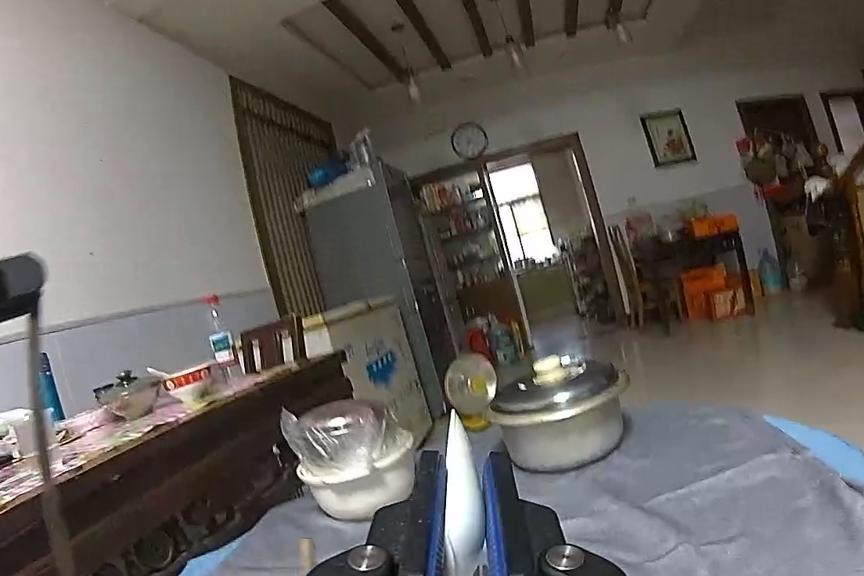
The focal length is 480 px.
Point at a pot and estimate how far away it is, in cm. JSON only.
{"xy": [560, 416], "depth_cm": 60.7}
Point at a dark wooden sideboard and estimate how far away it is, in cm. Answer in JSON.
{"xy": [186, 487], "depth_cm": 60.8}
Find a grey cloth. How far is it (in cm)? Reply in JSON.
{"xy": [700, 495], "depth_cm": 46.7}
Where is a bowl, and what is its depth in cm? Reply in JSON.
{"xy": [191, 385], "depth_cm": 88.7}
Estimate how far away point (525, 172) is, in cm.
485.2
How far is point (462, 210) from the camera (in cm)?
496.2
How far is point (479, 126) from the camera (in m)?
4.675
